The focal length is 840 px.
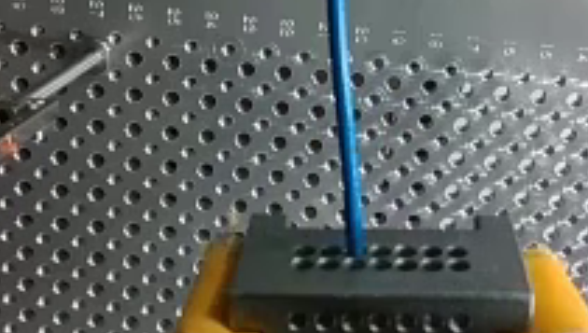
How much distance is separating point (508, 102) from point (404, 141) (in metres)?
0.06

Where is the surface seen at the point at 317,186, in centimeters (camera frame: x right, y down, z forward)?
(1.3, 1.1, 47.6)

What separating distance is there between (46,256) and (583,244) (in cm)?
31.0

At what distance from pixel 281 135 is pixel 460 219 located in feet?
0.37

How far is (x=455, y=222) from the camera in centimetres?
47.9

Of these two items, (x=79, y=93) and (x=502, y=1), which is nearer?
(x=502, y=1)

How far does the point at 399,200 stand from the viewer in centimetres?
47.8

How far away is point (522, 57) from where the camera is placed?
1.453ft

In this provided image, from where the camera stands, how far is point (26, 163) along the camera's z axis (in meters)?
0.48

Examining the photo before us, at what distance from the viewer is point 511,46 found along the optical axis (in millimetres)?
441

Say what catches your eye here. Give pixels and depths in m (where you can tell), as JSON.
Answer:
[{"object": "grey connector", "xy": [385, 275]}, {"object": "thin rod", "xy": [37, 102], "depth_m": 0.362}, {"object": "blue cable", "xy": [343, 1]}]

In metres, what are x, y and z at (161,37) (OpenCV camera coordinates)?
(-0.070, -0.069, 0.455)

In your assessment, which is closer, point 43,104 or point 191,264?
point 43,104

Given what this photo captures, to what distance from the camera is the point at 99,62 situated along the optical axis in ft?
1.50

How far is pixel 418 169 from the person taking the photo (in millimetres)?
469

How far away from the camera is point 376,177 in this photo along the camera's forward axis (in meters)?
0.47

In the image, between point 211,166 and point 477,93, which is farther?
point 211,166

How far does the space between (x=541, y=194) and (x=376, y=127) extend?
0.335ft
